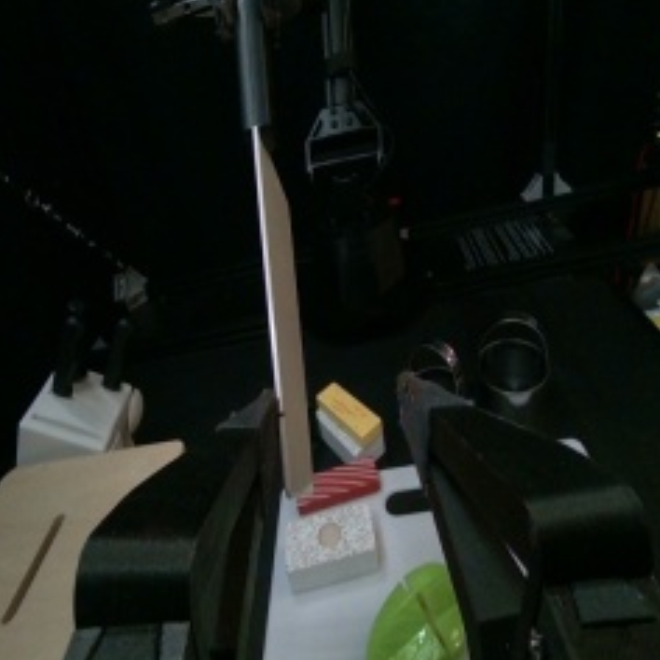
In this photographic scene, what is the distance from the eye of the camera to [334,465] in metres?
0.394

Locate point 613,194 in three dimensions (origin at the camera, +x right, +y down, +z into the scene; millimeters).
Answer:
(400, -143, 615)

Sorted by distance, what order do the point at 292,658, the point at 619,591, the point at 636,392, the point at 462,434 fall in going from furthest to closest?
the point at 636,392
the point at 292,658
the point at 462,434
the point at 619,591

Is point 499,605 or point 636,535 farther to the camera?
point 499,605

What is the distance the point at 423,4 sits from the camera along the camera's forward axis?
56.6 cm

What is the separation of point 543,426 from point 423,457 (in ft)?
0.984

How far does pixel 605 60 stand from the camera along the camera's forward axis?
0.574m

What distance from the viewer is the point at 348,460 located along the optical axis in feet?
1.276

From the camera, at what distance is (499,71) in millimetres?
586

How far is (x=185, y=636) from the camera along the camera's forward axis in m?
0.069

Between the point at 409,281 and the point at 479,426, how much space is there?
0.465m

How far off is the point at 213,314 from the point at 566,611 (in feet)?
1.956

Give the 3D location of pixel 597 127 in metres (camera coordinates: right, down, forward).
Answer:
(0.369, -0.210, 0.604)

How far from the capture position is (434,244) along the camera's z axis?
2.064 feet

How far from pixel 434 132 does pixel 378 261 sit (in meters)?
0.199

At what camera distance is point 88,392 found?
34.2cm

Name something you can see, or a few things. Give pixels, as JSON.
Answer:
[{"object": "blade", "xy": [281, 309]}]
